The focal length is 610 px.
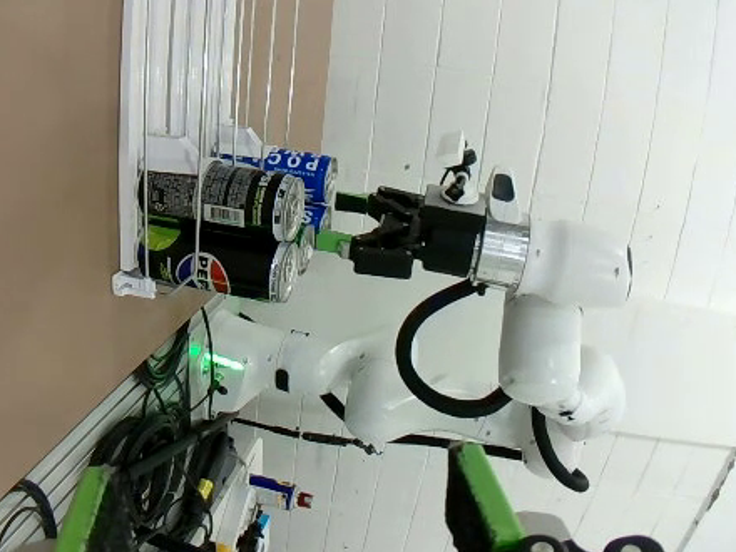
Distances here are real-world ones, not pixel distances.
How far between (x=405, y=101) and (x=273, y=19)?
4.314ft

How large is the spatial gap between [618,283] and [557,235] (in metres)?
0.086

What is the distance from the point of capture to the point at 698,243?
2019 millimetres

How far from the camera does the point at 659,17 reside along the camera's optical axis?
1.805 metres

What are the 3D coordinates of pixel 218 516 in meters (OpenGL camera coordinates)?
(-0.297, -0.492, -1.142)

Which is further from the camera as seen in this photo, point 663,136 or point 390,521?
point 390,521

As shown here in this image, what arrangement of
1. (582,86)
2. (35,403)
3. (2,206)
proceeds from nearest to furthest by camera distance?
(2,206) < (35,403) < (582,86)

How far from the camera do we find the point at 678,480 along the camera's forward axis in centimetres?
235.0

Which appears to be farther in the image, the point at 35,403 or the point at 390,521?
the point at 390,521

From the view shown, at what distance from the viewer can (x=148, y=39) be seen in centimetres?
45.9

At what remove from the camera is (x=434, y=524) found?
8.506 ft

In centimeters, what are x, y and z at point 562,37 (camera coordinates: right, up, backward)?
(67.4, 79.8, -187.5)

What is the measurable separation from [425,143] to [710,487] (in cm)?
198.6

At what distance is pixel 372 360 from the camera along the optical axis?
1056mm

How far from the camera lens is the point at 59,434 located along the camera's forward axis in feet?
1.436

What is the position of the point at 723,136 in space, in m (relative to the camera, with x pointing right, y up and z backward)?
(1.295, 0.497, -1.891)

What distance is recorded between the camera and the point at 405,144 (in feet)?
6.746

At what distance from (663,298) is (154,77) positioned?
2.088 metres

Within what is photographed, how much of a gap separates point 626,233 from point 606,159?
0.274m

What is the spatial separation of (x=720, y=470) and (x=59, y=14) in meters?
2.857

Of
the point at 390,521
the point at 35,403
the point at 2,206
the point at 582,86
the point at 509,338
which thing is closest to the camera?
the point at 2,206

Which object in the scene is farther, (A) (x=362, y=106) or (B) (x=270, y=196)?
(A) (x=362, y=106)

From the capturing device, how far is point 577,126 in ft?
6.430
